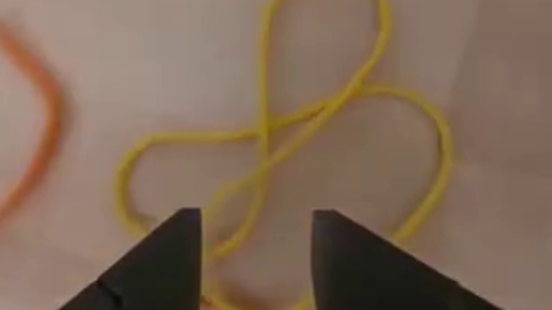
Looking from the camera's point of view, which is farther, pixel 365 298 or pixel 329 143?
pixel 329 143

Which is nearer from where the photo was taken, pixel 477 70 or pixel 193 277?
pixel 193 277

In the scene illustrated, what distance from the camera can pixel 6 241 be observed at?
0.141m

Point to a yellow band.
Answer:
(281,136)

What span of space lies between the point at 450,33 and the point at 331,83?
26 mm

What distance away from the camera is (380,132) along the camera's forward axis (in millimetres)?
131

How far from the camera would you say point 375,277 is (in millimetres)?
78

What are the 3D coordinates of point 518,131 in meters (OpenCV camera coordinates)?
(0.050, -0.005, 0.129)

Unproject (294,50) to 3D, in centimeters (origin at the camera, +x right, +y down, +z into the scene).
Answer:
(0.4, -2.3, 13.0)

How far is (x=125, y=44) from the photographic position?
0.435ft

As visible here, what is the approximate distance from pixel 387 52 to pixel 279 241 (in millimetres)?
48

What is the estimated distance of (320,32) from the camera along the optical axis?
5.09 inches

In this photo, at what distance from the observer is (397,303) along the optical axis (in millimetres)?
71

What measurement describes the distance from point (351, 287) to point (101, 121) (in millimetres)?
77

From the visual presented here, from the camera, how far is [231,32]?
0.429 ft

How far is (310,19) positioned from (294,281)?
59 millimetres

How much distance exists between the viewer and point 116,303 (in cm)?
6.8
